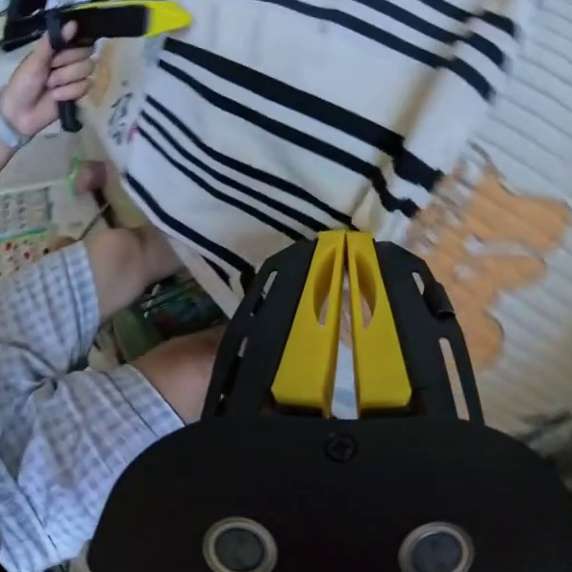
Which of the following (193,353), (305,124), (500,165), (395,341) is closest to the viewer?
(395,341)

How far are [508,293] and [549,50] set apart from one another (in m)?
0.139

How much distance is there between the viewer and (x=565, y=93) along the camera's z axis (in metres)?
0.060

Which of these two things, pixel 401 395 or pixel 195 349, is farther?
pixel 195 349

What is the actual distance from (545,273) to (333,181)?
136 millimetres

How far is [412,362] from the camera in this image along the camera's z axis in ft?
0.212

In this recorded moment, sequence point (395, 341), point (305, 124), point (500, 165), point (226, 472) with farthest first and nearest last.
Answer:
point (305, 124)
point (500, 165)
point (395, 341)
point (226, 472)

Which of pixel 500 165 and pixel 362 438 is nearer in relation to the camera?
pixel 362 438

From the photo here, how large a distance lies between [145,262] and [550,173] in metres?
0.588

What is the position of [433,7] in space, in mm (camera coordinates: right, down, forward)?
(70, -147, 78)

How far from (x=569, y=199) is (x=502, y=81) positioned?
0.072 metres

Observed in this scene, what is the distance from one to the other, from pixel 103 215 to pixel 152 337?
1474 mm

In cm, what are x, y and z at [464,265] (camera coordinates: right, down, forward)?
(9.8, -0.9, 12.8)

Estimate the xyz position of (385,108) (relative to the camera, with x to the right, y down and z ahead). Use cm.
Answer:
(5.0, -9.3, 11.5)

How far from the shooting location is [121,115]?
0.329m

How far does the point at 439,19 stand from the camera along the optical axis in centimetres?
8.0

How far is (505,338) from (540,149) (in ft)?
0.369

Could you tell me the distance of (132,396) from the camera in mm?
311

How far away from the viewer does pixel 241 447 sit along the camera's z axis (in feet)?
0.172

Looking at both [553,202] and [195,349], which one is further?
[195,349]

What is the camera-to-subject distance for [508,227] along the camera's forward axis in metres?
0.106

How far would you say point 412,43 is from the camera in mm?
93

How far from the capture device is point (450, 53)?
8.6 centimetres
